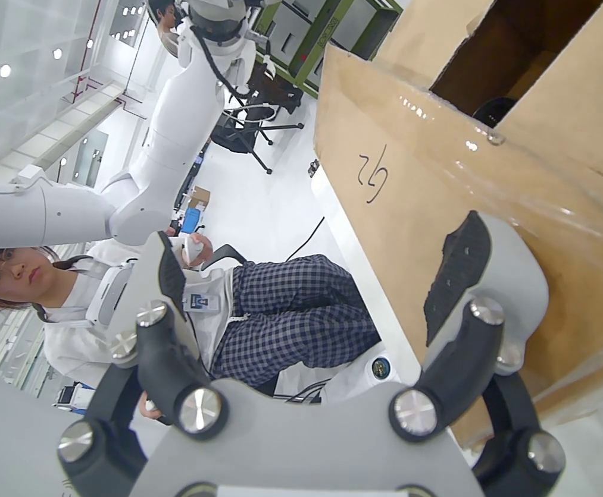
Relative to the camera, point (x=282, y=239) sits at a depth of 204 centimetres.
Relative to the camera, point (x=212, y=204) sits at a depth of 413 centimetres.
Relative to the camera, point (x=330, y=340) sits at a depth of 75 centimetres.
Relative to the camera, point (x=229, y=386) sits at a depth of 7 centimetres.
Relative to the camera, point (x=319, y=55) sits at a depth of 141 centimetres.
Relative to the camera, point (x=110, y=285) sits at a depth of 77 centimetres.
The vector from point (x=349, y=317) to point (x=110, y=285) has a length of 63 centimetres.
